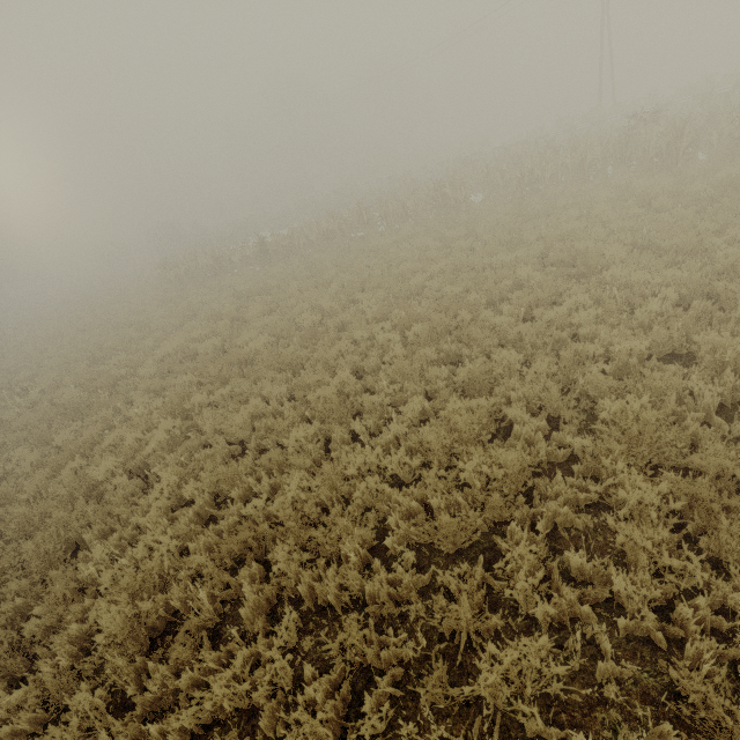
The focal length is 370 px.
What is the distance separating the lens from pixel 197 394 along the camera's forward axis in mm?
8703

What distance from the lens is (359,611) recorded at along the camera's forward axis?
4188 millimetres

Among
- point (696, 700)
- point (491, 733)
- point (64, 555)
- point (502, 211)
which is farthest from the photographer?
point (502, 211)

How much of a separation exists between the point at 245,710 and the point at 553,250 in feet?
39.5

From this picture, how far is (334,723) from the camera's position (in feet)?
10.6

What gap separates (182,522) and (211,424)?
261 centimetres

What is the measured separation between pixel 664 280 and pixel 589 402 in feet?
13.4

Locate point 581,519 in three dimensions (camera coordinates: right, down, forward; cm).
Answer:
(241, 171, 423)

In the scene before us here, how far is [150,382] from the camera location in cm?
1037

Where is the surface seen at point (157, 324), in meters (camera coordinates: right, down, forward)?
(-9.16, -1.97, 15.98)

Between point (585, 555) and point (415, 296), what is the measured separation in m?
8.74

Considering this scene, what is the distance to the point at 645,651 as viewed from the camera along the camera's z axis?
3.23 m

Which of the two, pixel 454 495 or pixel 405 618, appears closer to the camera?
pixel 405 618

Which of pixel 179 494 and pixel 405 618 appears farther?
pixel 179 494

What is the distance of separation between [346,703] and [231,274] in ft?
71.2

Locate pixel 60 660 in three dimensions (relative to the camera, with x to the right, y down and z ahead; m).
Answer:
(-3.74, 3.52, 4.47)

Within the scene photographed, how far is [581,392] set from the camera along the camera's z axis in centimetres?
586

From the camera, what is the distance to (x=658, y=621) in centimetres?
338

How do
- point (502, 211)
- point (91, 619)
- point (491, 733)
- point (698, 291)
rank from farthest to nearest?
1. point (502, 211)
2. point (698, 291)
3. point (91, 619)
4. point (491, 733)

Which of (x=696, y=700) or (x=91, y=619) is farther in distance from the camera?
(x=91, y=619)

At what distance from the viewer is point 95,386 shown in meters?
11.6
